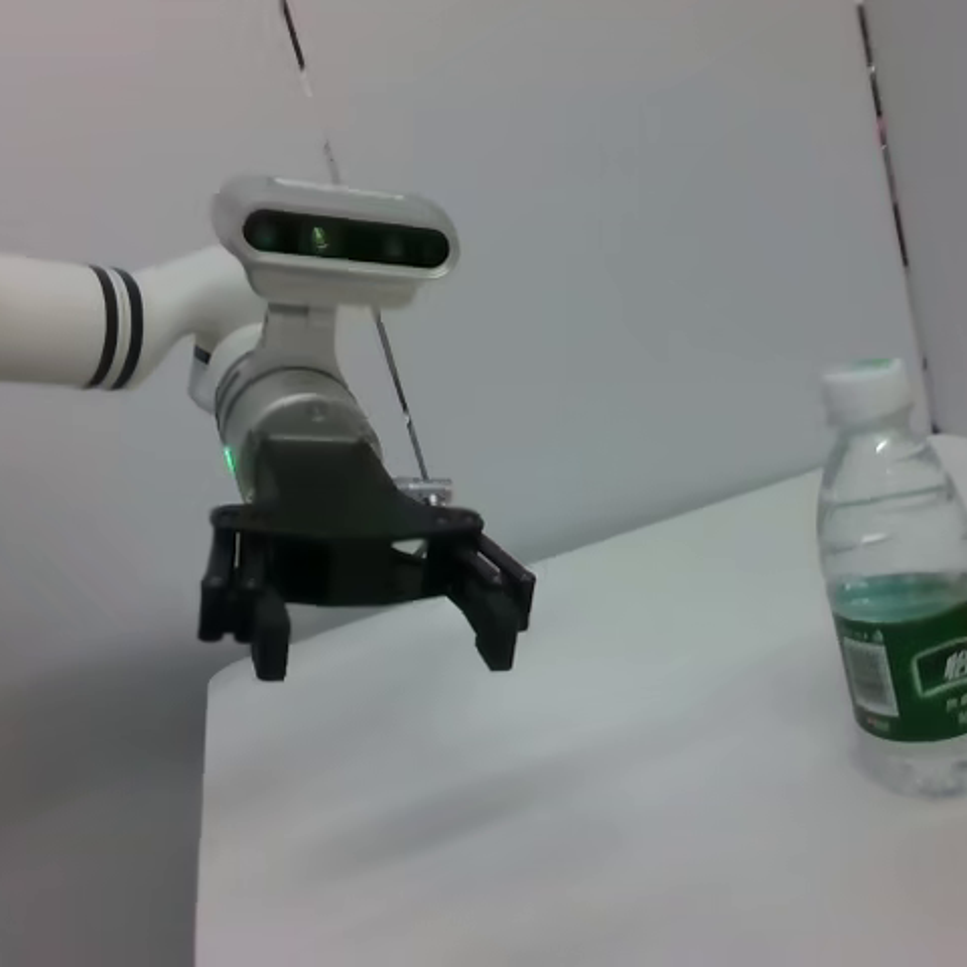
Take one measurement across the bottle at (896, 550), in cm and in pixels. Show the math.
Actual size ~ 17.8 cm
Opposite edges: (859, 363), (945, 795)
Apparent size = sqrt((945 - 859)**2 + (795 - 363)**2) = 440 px
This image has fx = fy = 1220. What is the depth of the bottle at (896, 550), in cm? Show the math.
Depth = focal length * actual size / apparent size = 1220 * 17.8 / 440 = 49.4 cm
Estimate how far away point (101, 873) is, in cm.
91.1
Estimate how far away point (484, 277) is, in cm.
89.2
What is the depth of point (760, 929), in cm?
44.7
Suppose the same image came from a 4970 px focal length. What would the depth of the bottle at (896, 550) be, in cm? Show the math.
Depth = focal length * actual size / apparent size = 4970 * 17.8 / 440 = 201.1 cm
